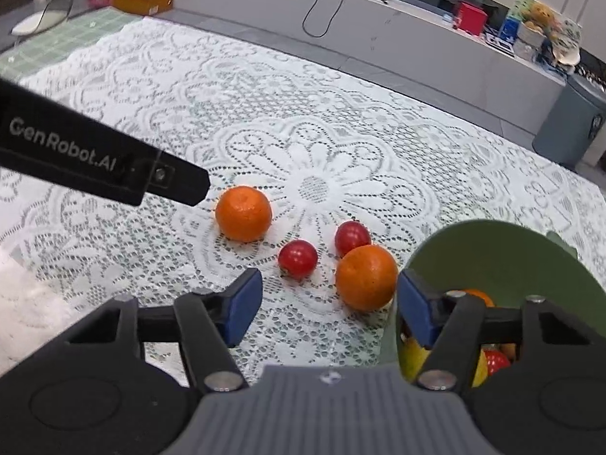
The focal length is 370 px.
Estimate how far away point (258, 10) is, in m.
1.680
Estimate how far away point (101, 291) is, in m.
0.218
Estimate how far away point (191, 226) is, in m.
0.284
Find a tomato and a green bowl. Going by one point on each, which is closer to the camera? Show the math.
Tomato: at (351, 234), depth ≈ 28.9 cm
Green bowl: at (506, 260), depth ≈ 25.7 cm
Compare the depths: 25.7 < 28.9
Closer: green bowl
